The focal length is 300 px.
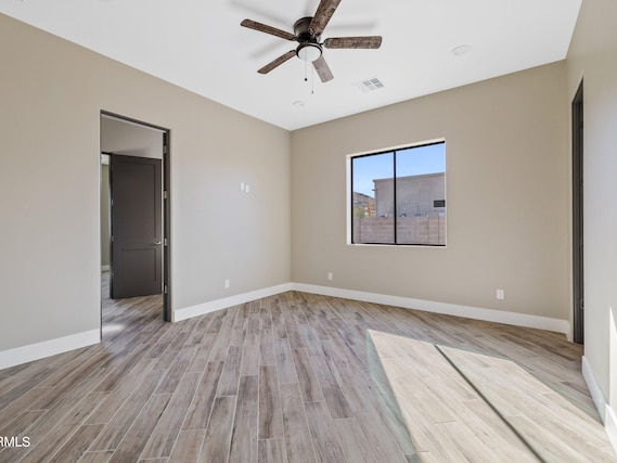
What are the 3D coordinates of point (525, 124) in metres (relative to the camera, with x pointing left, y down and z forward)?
(-2.60, -1.29, 3.66)

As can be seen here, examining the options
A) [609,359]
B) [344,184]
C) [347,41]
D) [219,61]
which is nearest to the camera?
[609,359]

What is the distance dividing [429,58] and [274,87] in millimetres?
1939

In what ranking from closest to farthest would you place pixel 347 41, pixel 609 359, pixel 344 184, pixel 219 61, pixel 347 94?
pixel 609 359 < pixel 347 41 < pixel 219 61 < pixel 347 94 < pixel 344 184

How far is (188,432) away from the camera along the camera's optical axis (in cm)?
174

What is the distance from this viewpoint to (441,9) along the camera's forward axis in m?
2.64

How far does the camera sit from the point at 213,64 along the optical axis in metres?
3.46

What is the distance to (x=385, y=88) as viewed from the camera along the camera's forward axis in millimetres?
4137

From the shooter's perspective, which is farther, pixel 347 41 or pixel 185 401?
pixel 347 41

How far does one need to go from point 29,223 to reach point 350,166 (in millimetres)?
4427

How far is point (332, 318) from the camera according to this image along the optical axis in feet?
13.3

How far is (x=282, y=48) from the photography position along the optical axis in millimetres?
3193

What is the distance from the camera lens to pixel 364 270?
16.5 ft

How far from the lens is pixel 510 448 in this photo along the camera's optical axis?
164 cm

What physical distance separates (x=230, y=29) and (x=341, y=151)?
2.84 m

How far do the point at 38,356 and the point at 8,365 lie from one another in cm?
21

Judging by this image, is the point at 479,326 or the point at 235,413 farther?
the point at 479,326

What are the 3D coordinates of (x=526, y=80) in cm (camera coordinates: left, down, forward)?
(-261, -181, 365)

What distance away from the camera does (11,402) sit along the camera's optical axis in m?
2.01

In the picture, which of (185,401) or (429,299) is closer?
(185,401)

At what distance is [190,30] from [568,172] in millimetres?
4219

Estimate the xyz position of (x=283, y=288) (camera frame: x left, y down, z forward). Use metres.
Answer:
(0.49, 1.11, 5.74)

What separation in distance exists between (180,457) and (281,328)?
214cm
